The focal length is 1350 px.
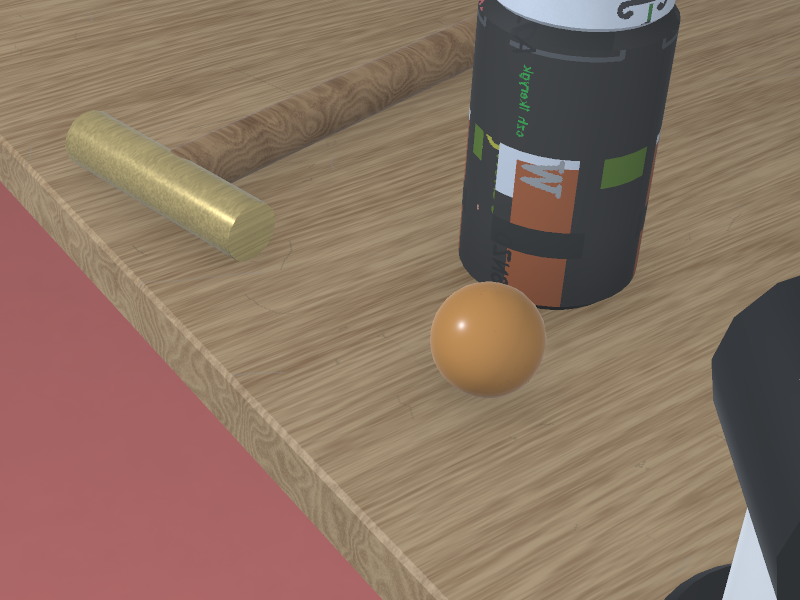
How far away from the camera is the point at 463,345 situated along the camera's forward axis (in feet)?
1.566

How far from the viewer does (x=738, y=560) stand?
0.344 m

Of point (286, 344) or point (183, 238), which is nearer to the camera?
point (286, 344)

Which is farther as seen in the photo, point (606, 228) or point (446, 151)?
point (446, 151)

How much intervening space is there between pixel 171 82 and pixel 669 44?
298 mm

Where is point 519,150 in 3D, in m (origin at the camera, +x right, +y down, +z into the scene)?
(0.045, -0.056, 0.505)

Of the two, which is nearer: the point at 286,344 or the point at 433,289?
the point at 286,344

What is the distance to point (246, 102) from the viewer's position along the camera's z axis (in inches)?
26.84

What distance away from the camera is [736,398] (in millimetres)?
325

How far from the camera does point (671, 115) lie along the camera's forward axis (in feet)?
2.263

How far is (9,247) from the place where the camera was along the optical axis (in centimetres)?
215.6

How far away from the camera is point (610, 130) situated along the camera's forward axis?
0.495 m

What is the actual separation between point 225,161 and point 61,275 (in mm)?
1570

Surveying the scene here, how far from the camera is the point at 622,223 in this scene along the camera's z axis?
0.527m

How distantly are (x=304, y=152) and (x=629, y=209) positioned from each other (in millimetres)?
183

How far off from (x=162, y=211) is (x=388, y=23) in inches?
9.46

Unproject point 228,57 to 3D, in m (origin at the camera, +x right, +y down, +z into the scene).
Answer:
(-0.092, -0.130, 0.722)
